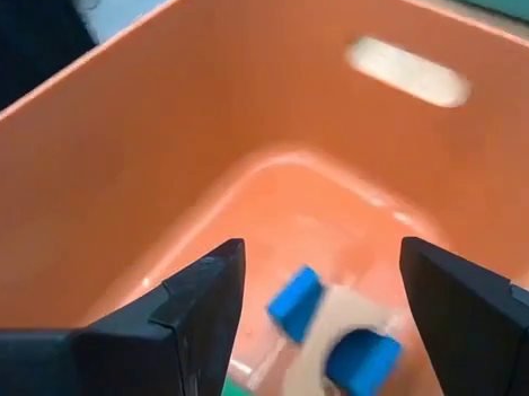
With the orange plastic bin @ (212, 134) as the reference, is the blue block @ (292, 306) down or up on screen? down
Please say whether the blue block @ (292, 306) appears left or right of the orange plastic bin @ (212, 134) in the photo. right
